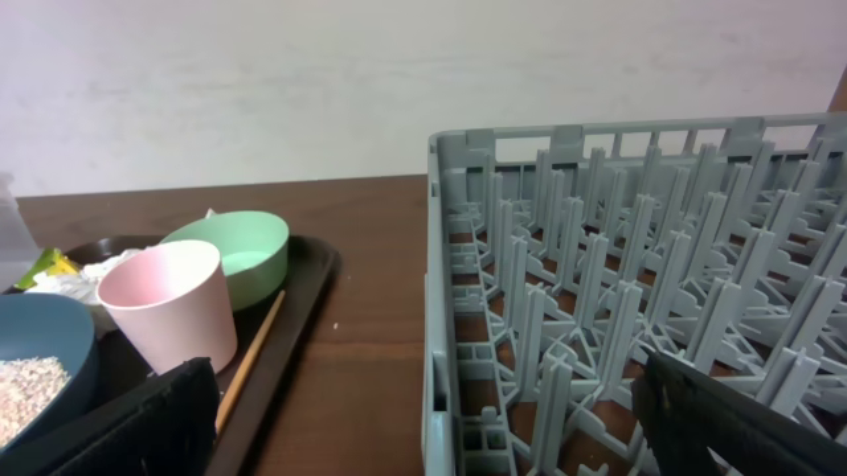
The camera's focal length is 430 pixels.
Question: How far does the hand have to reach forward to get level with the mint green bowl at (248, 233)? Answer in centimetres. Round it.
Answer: Roughly 32 cm

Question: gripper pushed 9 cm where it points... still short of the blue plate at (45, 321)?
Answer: Yes

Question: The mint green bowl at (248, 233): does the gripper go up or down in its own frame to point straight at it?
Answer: Down

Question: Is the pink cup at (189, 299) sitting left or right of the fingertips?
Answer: Left

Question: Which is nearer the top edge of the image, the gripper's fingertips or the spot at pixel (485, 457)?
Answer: The gripper's fingertips

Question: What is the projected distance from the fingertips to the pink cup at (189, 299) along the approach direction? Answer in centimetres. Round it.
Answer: Roughly 15 cm

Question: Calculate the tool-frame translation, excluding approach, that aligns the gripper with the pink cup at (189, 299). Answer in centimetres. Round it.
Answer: Left by 14 cm, then down by 7 cm

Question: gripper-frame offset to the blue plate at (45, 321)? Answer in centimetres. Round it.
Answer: Left by 29 cm, then down by 12 cm, then forward by 20 cm

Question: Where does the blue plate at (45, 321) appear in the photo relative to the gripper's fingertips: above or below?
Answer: Above

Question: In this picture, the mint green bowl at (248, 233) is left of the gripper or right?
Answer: Left

